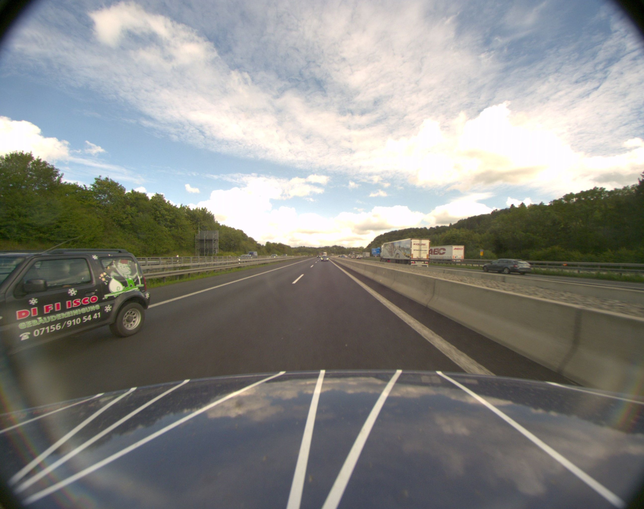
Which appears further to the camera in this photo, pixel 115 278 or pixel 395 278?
pixel 395 278

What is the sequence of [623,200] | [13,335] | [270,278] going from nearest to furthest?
[13,335] < [270,278] < [623,200]

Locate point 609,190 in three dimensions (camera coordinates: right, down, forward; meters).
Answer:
(69.48, -16.09, 54.85)

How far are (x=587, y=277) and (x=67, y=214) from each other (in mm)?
54748

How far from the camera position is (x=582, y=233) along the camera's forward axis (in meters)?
58.3

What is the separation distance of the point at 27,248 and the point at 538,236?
95319mm

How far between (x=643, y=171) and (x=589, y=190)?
10196 millimetres

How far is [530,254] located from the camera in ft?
176

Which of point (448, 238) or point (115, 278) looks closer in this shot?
point (115, 278)

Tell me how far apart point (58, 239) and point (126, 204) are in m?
16.2

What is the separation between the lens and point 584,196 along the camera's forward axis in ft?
184

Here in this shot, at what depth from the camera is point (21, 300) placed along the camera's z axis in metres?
3.15

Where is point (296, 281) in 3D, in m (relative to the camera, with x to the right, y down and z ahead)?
(-1.74, 1.56, 14.63)

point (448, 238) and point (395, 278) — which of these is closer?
point (395, 278)

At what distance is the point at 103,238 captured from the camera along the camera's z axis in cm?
3280

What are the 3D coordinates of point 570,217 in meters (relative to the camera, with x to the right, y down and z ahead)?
(73.34, -11.72, 66.97)

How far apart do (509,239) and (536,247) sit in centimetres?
609

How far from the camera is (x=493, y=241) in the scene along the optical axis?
67.2 metres

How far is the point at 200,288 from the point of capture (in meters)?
12.3

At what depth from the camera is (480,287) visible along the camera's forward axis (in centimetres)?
680

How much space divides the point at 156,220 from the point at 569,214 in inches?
4069

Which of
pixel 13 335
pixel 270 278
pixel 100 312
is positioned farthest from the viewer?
pixel 270 278

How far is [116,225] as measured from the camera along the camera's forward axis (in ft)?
131
